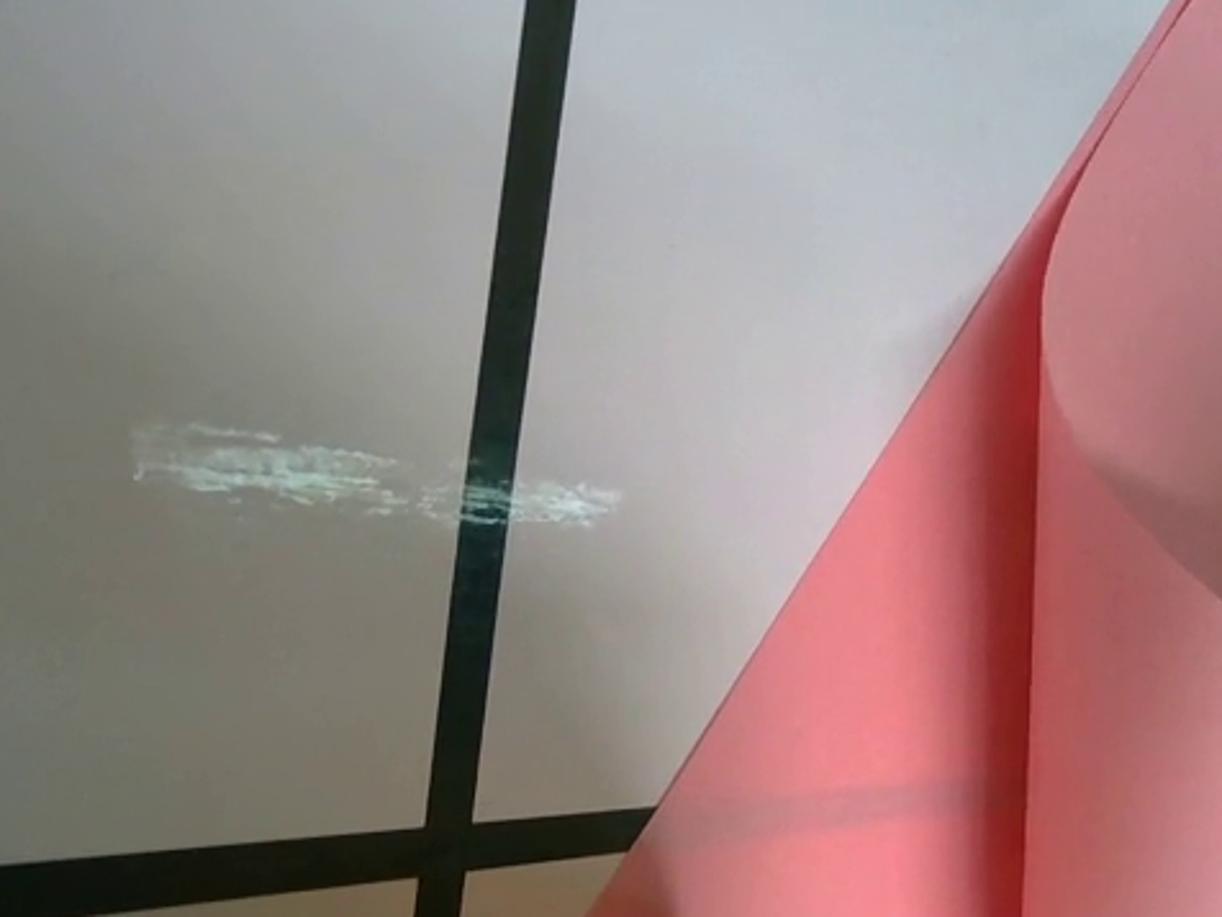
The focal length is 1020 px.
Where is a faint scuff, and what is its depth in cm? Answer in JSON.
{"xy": [242, 468], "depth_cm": 6.4}
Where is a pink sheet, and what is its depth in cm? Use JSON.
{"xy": [1025, 771], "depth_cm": 12.4}
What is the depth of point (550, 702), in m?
0.082
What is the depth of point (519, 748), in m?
0.080
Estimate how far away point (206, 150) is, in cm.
6.0
